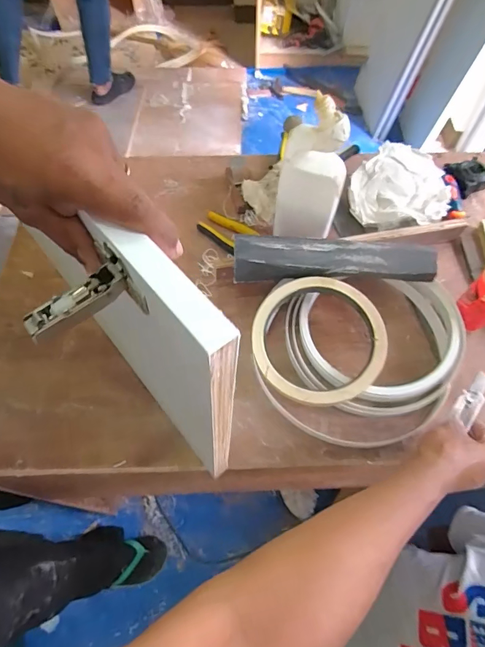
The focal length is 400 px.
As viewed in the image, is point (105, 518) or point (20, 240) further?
point (105, 518)

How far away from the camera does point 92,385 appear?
0.58 m

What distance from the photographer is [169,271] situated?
0.776 feet

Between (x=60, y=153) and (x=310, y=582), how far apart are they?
325mm

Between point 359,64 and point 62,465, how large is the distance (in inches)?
97.41

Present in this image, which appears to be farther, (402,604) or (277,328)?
(402,604)

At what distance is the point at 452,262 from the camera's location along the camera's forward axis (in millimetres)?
690

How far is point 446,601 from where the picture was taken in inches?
25.47

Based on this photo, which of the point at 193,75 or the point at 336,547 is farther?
the point at 193,75

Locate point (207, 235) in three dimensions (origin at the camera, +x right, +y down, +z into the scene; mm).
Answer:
(-62, -155, 697)

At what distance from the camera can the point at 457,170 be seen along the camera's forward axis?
0.74 meters

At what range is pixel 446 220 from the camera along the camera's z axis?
0.67 meters

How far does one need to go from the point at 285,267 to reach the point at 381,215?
243mm

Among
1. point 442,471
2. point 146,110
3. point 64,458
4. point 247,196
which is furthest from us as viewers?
point 146,110

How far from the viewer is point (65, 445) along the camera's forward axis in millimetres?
531

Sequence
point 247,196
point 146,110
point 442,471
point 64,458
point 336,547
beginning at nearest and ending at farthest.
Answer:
1. point 336,547
2. point 442,471
3. point 64,458
4. point 247,196
5. point 146,110

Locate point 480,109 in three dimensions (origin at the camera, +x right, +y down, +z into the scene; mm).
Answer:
(1005, -904, 1672)

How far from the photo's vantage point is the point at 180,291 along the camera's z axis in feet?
0.76

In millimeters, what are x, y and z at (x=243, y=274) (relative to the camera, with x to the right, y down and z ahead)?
(1, -74, 593)

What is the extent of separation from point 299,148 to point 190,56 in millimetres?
2230

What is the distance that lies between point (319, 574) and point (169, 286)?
23.1cm

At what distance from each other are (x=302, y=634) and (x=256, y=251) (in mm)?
439

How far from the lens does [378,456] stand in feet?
1.74
